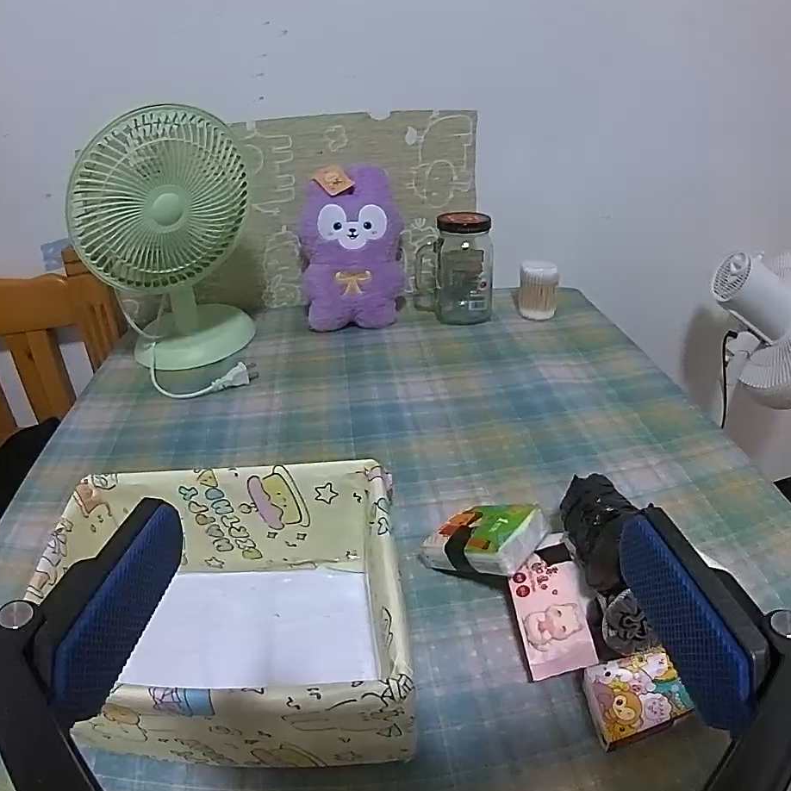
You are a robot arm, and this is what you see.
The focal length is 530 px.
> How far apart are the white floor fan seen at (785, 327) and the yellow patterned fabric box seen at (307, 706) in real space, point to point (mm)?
869 mm.
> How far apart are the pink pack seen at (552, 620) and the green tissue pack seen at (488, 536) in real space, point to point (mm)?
69 mm.
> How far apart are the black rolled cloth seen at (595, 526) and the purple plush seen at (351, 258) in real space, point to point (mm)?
476 mm.
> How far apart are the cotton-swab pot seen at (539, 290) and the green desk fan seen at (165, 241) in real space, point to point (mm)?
484 mm.
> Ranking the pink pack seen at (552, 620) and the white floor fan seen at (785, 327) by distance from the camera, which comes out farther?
The white floor fan.
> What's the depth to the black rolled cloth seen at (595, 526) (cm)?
30.9 cm.
